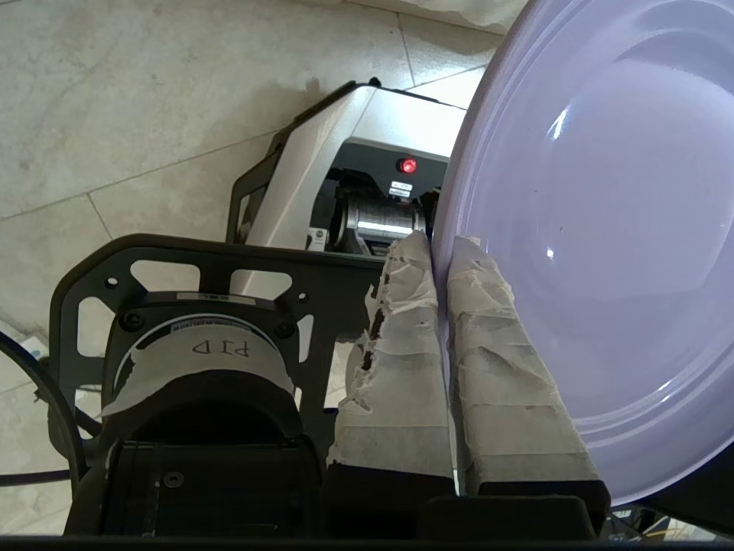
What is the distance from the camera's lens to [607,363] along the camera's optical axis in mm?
197

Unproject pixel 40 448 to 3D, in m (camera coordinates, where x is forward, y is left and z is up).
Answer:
(1.180, 0.751, -0.398)

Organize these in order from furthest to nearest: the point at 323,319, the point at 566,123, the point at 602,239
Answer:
the point at 323,319, the point at 602,239, the point at 566,123

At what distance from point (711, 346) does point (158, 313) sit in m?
0.259

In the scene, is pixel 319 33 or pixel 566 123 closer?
pixel 566 123

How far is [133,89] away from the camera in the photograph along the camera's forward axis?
3.194 ft

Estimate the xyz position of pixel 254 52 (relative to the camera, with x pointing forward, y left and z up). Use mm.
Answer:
(1005, 221, 441)

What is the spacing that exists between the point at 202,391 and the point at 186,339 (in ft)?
0.136

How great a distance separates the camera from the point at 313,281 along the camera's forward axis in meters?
0.292

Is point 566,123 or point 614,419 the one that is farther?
point 614,419

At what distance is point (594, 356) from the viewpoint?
0.635 ft

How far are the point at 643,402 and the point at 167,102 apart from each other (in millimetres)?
1016

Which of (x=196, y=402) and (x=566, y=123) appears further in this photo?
(x=196, y=402)

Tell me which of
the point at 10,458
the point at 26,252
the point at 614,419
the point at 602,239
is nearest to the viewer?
the point at 602,239

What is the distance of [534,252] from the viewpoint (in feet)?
0.553

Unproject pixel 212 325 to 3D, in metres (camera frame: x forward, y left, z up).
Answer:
(0.253, 0.076, -0.025)

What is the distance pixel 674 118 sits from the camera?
168 millimetres

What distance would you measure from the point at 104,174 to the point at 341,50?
1.757 ft

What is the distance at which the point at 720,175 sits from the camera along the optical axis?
7.22 inches

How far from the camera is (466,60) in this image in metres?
1.122

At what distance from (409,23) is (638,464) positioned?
105.8 centimetres

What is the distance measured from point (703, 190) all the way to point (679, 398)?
89mm

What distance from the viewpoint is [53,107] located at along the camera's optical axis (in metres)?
0.950
